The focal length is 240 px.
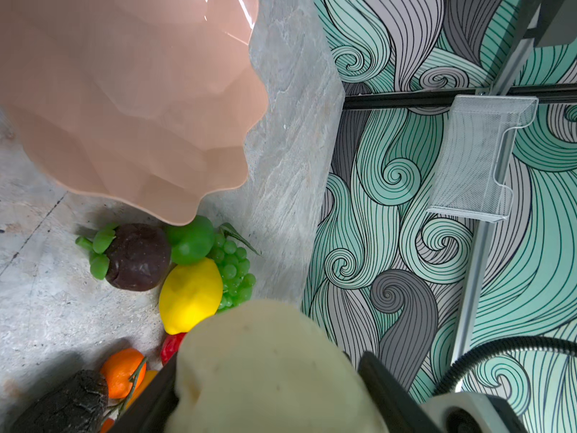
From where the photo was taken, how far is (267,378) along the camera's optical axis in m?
0.07

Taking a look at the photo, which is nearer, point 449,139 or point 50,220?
point 50,220

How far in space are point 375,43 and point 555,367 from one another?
80.8 cm

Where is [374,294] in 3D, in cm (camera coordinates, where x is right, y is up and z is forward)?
(25.3, -21.9, 74.1)

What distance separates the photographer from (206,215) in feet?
1.09

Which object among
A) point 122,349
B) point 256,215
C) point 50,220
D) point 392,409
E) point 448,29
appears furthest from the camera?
point 448,29

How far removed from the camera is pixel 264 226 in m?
0.48

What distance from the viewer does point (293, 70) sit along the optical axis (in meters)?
0.48

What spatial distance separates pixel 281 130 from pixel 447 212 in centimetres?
47.0

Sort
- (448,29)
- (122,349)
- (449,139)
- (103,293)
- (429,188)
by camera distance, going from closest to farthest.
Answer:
(103,293) < (122,349) < (448,29) < (449,139) < (429,188)

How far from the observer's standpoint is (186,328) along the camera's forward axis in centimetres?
26.9

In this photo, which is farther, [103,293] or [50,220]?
[103,293]

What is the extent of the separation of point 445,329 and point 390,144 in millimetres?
511

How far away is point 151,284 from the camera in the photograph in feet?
0.69

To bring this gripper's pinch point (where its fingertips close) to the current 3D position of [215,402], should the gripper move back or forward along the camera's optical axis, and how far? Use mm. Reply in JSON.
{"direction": "back", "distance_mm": 32}

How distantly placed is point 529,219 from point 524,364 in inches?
12.39

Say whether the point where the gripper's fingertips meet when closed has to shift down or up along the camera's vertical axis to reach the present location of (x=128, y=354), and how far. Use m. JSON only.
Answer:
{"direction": "down", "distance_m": 0.081}

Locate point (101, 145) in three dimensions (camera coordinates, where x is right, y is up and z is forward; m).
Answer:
(-0.149, 0.052, 0.184)

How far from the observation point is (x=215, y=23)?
0.26 metres

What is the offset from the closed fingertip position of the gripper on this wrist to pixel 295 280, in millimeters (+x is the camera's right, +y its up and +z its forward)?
(24, -111, 572)

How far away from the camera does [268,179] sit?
460mm

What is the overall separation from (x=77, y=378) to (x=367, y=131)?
85.1cm

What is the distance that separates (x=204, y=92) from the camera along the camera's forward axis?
27.6 cm

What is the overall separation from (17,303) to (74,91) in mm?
157

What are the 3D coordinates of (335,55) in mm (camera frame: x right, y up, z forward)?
(123, 403, 675)

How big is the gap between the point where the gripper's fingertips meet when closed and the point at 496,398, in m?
0.15

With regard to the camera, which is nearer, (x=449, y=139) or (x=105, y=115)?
(x=105, y=115)
